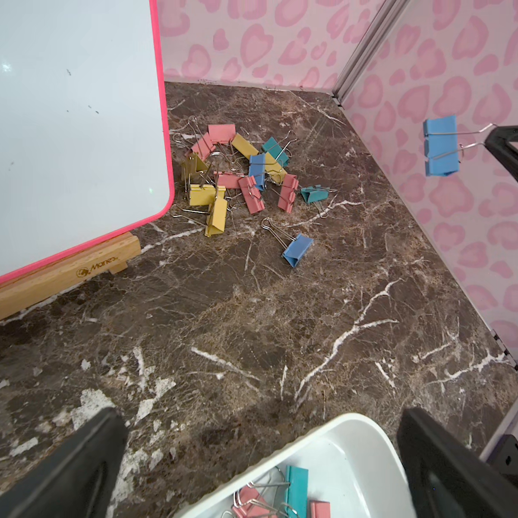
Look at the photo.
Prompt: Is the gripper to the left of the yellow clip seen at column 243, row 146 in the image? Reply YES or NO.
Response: NO

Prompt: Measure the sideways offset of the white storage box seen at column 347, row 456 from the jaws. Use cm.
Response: right 9.5 cm

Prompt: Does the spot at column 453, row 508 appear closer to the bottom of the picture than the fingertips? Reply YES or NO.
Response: YES

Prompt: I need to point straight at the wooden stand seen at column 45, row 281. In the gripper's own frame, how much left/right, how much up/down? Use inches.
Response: left 7.0 in, down 1.4 in

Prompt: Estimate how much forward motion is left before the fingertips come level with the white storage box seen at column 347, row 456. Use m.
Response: roughly 0.133 m

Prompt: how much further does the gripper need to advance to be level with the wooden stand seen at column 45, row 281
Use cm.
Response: roughly 14.3 cm

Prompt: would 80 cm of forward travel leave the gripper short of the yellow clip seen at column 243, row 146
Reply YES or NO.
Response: NO

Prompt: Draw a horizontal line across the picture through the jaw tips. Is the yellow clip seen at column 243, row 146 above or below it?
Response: above

